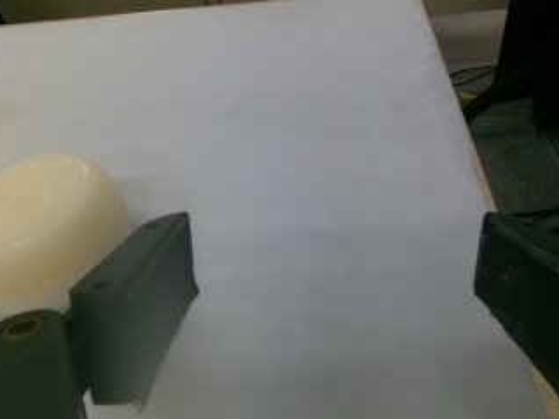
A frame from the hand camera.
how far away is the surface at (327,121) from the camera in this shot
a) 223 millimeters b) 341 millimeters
a)
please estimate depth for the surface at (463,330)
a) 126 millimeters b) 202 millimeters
a)
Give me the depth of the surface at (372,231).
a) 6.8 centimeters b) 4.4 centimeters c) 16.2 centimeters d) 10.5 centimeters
c)
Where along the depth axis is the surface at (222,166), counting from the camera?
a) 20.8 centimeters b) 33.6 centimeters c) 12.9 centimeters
a)
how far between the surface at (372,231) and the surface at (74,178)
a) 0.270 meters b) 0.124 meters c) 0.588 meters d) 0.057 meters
b)
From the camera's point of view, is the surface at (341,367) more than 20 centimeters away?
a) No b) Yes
a)
